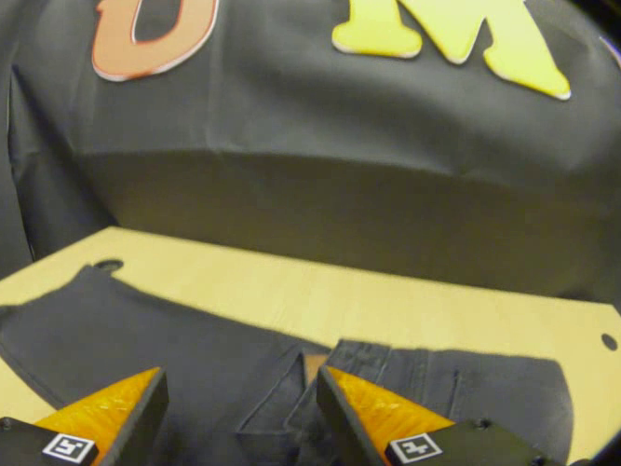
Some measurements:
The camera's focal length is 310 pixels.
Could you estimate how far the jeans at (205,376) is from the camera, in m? 0.221
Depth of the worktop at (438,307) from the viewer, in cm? 38.5
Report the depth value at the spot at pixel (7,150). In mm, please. 375
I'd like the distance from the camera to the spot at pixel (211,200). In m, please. 0.453
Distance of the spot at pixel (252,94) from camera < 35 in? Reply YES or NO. YES.
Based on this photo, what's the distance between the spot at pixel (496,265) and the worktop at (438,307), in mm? 141
